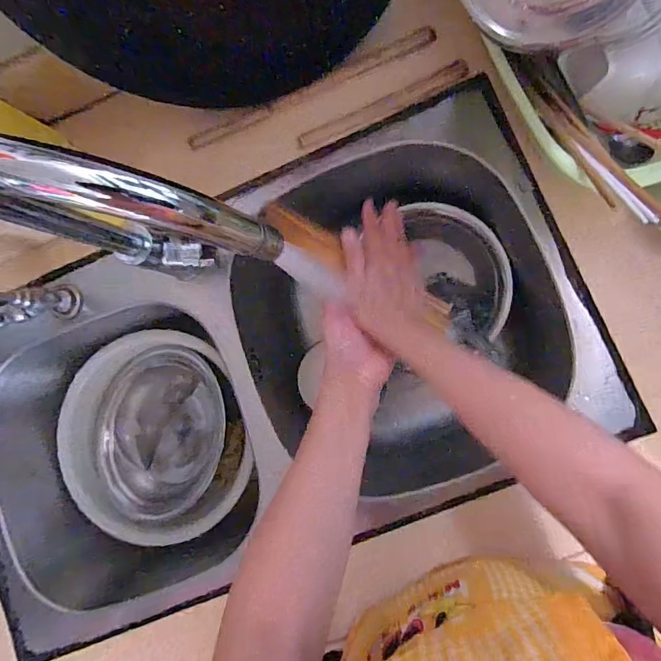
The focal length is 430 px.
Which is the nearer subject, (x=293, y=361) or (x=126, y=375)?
(x=293, y=361)

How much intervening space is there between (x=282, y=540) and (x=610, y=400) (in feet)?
1.16

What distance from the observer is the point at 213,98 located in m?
0.50

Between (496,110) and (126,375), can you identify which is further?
(126,375)

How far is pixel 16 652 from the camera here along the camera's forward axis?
1.882 ft

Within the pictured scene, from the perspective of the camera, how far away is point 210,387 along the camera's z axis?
65.0cm

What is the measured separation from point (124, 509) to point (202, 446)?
127 millimetres

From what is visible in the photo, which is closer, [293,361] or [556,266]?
[556,266]

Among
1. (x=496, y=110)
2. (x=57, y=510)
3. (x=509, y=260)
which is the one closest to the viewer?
(x=496, y=110)

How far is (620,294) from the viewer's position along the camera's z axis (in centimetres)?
44.1

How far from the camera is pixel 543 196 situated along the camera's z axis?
1.494ft

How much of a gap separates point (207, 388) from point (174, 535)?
0.624ft

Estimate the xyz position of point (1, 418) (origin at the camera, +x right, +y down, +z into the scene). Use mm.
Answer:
(-422, 109, 618)

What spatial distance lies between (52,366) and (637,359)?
732 millimetres

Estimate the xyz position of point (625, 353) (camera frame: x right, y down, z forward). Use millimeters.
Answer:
(315, 24, 436)

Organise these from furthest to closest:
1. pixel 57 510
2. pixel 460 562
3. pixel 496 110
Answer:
pixel 57 510 > pixel 496 110 > pixel 460 562

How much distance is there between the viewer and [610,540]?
0.862 ft

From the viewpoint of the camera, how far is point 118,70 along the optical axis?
1.432 feet

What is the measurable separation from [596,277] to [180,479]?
590mm

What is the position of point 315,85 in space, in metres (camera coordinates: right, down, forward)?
(-0.015, -0.296, 0.506)

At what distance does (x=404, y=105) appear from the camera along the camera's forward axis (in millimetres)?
486

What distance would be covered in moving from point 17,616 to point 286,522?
1.472 feet

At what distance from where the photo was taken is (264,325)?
0.56m
